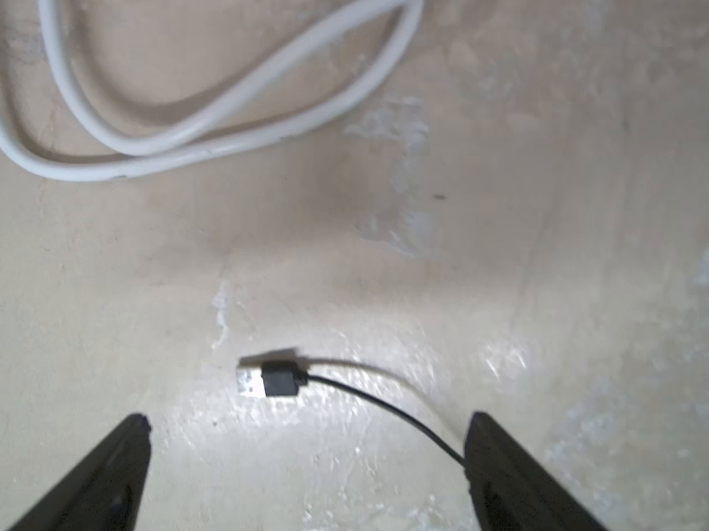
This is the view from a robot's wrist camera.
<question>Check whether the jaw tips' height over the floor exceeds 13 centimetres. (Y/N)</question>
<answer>N</answer>
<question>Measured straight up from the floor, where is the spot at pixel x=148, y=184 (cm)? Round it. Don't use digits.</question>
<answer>Zero centimetres</answer>
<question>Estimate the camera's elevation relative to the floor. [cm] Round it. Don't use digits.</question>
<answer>Sixteen centimetres</answer>
